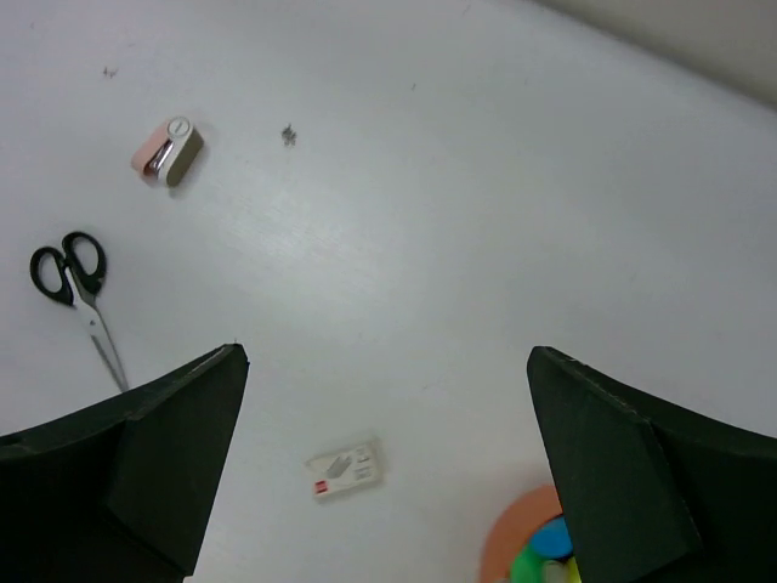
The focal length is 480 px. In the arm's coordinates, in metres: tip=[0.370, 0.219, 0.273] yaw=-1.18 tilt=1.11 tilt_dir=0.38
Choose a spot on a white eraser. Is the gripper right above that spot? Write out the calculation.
White eraser: at (345, 467)
Spot straight below the gripper: (384, 392)
Offset right in the picture ~ -0.031 m
Offset up in the picture ~ -0.059 m
Picture right, in the arm's axes = (cos(yaw), sin(yaw)) = (cos(-1.18), sin(-1.18)) = (0.381, -0.925)
Picture up, in the arm's axes = (-sin(yaw), cos(yaw)) = (0.925, 0.381)
Move = offset right * picture right + offset up * picture up = -0.031 * (0.381, -0.925) + (-0.059) * (0.925, 0.381) = (-0.066, 0.006) m
New position = tip + move = (0.370, 0.219) + (-0.066, 0.006) = (0.304, 0.225) m
Distance to move = sqrt((-0.066)**2 + 0.006**2) = 0.066 m
Lined up (within 0.02 m)? 0.066 >= 0.02, so no
